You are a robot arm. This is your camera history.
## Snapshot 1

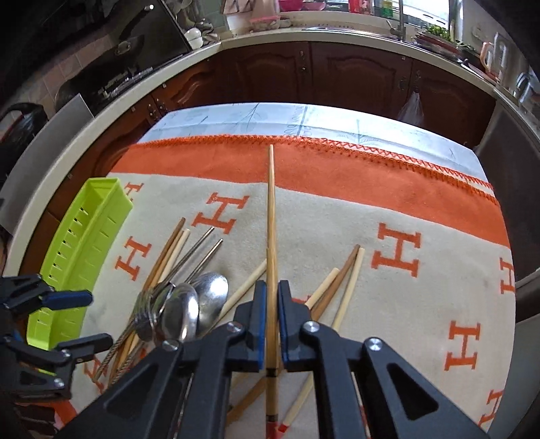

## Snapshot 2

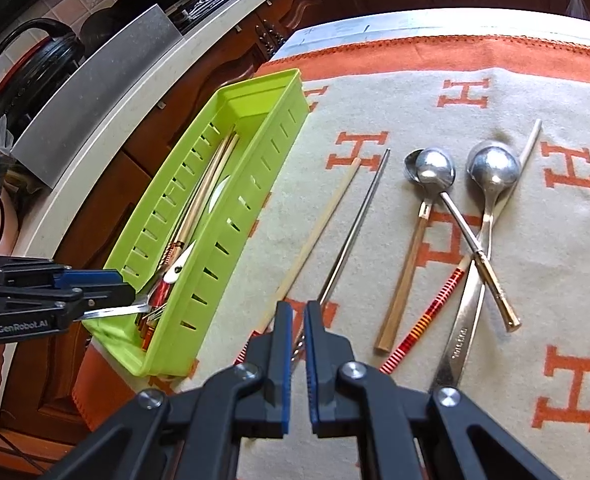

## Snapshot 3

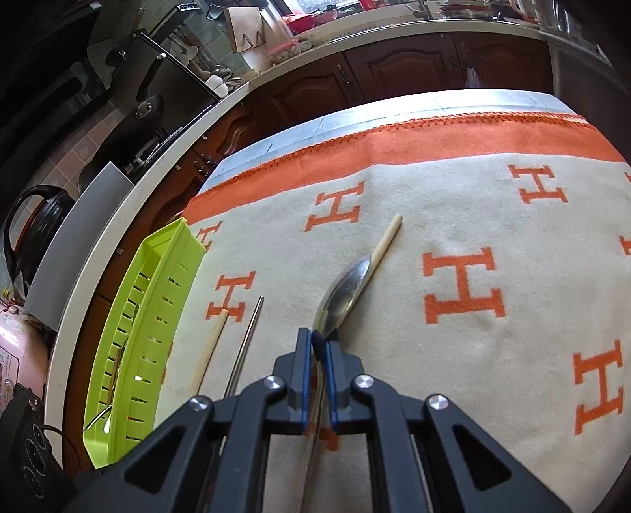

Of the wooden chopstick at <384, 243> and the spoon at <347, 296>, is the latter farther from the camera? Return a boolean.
false
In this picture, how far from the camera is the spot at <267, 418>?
6.5cm
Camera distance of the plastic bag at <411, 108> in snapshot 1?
51.2cm
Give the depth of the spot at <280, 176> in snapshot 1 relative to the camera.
21.4cm
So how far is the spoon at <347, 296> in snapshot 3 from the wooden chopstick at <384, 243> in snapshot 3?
4.7cm
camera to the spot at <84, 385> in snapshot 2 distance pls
24.3cm
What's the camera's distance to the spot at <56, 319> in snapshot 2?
13.0cm
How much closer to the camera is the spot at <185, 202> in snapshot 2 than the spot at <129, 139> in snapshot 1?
10.3cm
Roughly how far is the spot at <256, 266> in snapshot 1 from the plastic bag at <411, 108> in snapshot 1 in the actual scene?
78.3cm
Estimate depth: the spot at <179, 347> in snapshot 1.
6.2cm
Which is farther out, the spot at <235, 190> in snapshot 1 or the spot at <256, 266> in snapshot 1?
the spot at <235, 190> in snapshot 1
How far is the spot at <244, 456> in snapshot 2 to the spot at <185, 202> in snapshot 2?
24.8cm
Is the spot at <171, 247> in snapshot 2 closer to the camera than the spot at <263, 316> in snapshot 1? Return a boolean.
false
